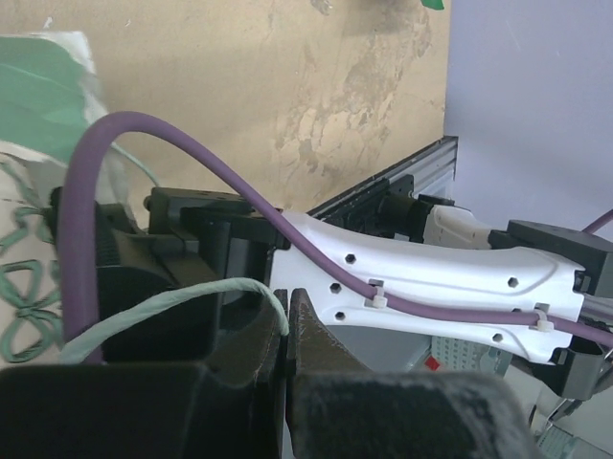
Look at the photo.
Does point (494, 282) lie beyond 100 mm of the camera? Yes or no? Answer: yes
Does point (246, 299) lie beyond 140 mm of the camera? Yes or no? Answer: yes
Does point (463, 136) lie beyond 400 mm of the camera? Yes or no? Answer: yes
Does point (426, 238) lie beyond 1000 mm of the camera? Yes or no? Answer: no
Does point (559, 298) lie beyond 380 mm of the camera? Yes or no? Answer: no
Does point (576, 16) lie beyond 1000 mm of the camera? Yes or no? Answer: no
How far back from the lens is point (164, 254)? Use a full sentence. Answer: The photo places point (164, 254) at a depth of 155 mm.
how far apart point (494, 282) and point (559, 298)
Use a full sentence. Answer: As the crow flies, point (494, 282) to point (559, 298) is 42 mm.
